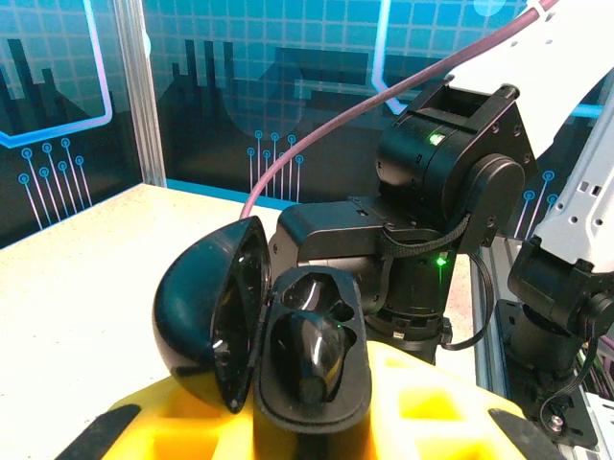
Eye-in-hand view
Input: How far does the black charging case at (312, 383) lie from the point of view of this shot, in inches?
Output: It's roughly 2.2 in from the lens.
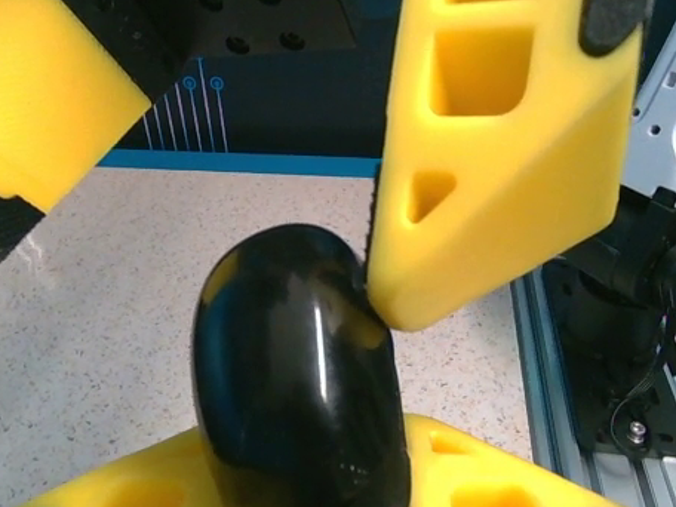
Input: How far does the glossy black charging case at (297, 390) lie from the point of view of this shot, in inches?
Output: It's roughly 2.1 in from the lens.
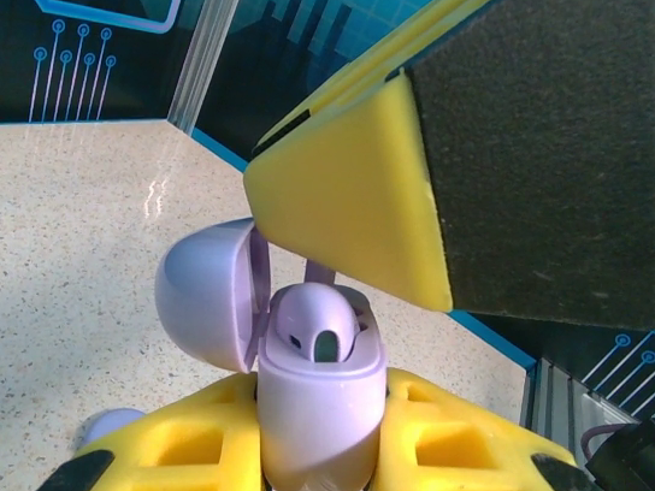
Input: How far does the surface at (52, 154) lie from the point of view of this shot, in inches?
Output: It's roughly 22.3 in from the lens.
